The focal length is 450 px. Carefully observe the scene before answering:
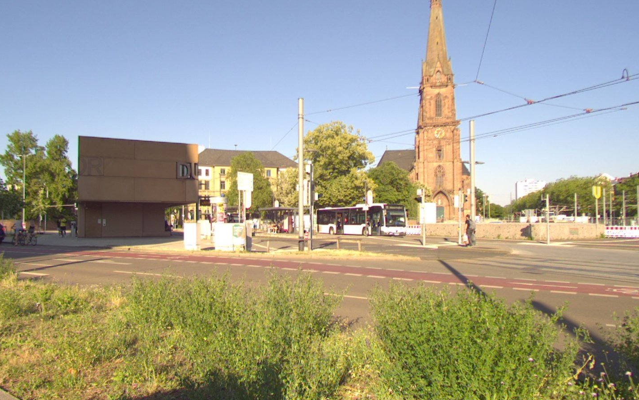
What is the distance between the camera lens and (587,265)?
16.5 meters

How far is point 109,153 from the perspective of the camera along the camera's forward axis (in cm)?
3247

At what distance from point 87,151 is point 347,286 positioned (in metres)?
28.3

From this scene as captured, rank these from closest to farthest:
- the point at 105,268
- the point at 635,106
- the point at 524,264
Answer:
the point at 105,268 < the point at 524,264 < the point at 635,106

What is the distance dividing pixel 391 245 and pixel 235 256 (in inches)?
579

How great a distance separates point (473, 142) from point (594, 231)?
20.7m

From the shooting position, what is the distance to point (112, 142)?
32593mm

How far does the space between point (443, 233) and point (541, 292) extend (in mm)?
37334

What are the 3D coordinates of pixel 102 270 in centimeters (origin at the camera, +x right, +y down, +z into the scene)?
(-679, 213, 1327)

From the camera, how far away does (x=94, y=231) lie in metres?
34.9

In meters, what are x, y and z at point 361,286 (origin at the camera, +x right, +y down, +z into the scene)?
(0.93, 1.94, 10.43)

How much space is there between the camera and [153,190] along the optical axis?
33959 mm

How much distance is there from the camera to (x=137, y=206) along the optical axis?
36575 millimetres

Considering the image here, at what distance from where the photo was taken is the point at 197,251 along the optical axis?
21.5m

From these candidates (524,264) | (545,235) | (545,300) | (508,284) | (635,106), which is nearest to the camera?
(545,300)

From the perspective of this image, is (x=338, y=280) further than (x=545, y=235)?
No

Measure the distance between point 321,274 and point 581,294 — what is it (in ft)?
19.4

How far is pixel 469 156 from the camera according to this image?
27.1 m

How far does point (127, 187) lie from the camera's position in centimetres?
3297

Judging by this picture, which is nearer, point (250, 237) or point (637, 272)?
point (637, 272)

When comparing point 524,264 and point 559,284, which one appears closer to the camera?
point 559,284

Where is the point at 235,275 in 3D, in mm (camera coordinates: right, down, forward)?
(-2334, 2029, 12137)

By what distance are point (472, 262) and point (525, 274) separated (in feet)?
14.1
